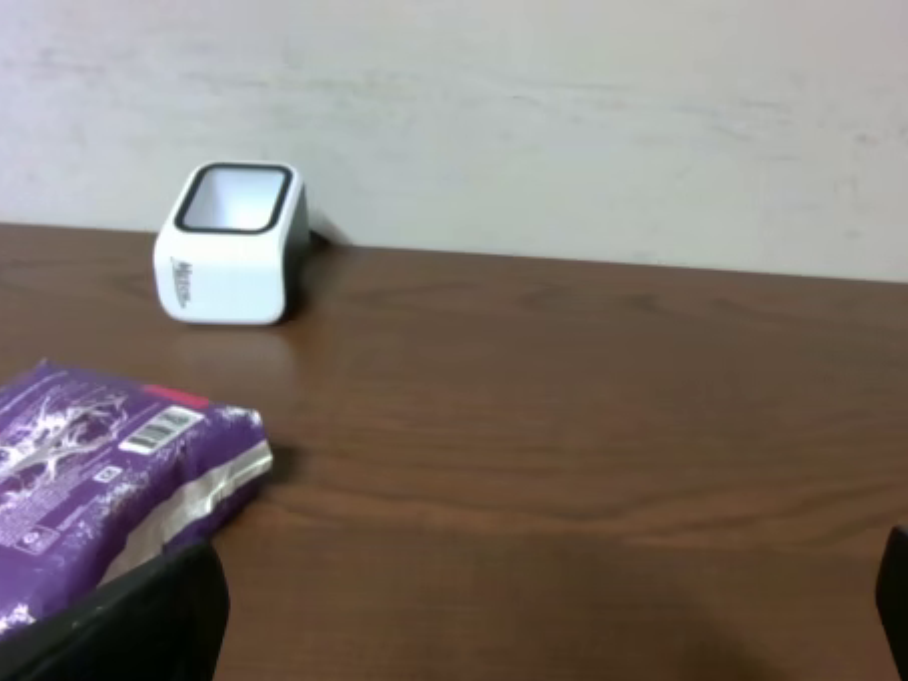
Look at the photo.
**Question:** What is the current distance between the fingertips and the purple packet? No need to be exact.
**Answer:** 24 cm

